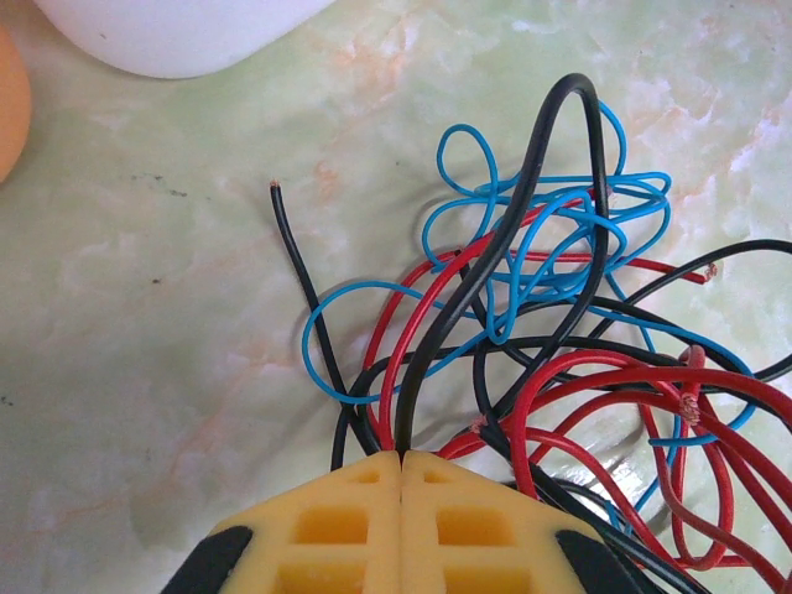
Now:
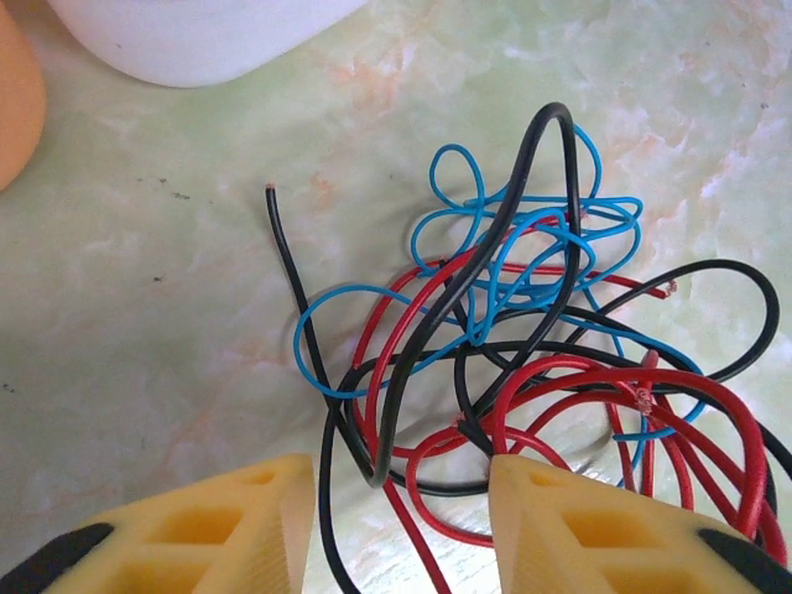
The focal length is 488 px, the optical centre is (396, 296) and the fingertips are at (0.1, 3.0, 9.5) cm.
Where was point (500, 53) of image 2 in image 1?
[509, 27]
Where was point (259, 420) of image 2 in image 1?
[267, 425]
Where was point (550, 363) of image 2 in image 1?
[575, 359]
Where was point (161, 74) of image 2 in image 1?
[151, 66]
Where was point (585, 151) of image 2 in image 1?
[608, 124]
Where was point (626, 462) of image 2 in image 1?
[662, 464]
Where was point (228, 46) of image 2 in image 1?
[220, 32]
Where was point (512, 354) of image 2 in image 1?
[536, 350]
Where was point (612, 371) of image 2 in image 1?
[652, 369]
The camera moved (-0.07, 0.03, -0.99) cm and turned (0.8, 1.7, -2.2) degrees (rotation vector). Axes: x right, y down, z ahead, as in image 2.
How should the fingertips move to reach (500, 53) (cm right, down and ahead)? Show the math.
In image 1: (509, 27)
Lens distortion: small
Without the rotation = (509, 27) rotated by (-0.8, -1.7, 2.2) degrees = (503, 42)
Shift in y = 42 - 53 = -11 px
Pixels from centre = 42 - 296 = -254 px
Depth = (focal length * move down - pixels from centre * move ahead) / shift = (488 * 0.03 - (-254) * (-0.99)) / (-11) = (14.64 - 251.46) / (-11) = -236.82 / (-11) = 21.5 cm
Right of the camera = (x - centre x) * depth / focal length = (500 - 396) * 21.5 / 488 = 4.6 cm
Down from the camera = (y - centre y) * depth / focal length = (53 - 296) * 21.5 / 488 = -10.7 cm
Offset = (right, down, depth) - fingertips = (4.6, -10.7, 21.5) - (0.1, 3.0, 9.5) = (4.5, -13.7, 12.0) cm
If I closed now, would that point be between the fingertips? no
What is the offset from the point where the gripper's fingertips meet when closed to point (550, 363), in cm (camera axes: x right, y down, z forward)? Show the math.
In image 1: (575, 359)
Lens distortion: small
Without the rotation = (575, 359) rotated by (-0.8, -1.7, 2.2) degrees = (556, 372)
Shift in y = 372 - 363 = 9 px, too small to triangulate
Estimated depth ~ 13.8 cm
Right of the camera = (x - centre x) * depth / focal length = (550 - 396) * 13.8 / 488 = 4.4 cm
Down from the camera = (y - centre y) * depth / focal length = (363 - 296) * 13.8 / 488 = 1.9 cm
Offset = (right, down, depth) - fingertips = (4.4, 1.9, 13.8) - (0.1, 3.0, 9.5) = (4.3, -1.1, 4.3) cm
If I closed now, would that point be between the fingertips? no
